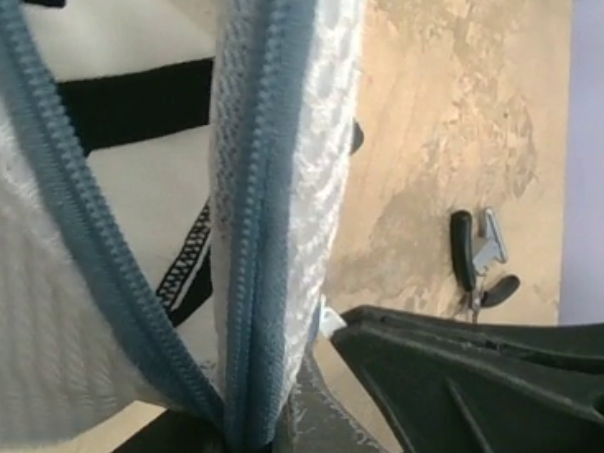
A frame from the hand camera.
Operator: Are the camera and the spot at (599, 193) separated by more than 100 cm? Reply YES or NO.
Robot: NO.
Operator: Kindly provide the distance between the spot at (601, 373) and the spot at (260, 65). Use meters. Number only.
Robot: 0.186
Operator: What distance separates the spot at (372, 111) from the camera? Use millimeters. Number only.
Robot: 413
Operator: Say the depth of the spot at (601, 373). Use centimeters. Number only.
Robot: 22.2
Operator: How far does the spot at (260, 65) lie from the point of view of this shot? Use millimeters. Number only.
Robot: 79
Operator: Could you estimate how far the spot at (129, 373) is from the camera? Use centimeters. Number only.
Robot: 9.8
